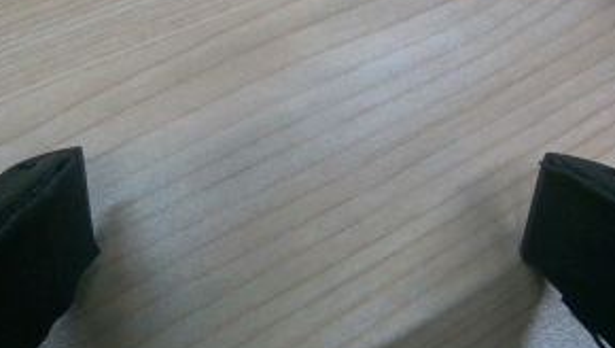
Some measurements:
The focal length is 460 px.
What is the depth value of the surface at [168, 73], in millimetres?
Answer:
Approx. 113 millimetres
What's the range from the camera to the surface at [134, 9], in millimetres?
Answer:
Approx. 120 millimetres
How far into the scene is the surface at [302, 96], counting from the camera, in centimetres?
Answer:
Approx. 11.4 centimetres
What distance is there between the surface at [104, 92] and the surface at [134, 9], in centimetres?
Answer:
Approx. 2.7 centimetres
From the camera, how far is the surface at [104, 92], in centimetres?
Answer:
Approx. 11.0 centimetres
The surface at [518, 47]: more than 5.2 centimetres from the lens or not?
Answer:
Yes
